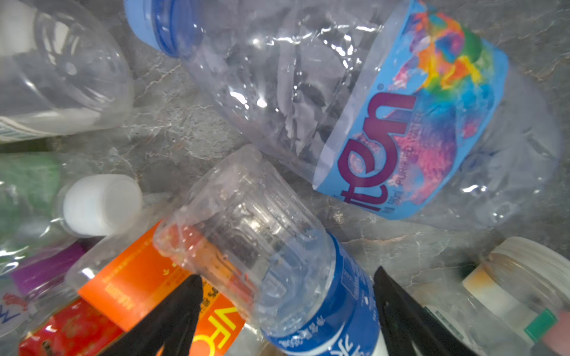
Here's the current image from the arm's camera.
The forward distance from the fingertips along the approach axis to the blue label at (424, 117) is 2.0 cm.
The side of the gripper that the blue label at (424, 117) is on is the right.
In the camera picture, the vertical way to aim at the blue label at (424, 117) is up.
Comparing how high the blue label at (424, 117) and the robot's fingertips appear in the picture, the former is higher.
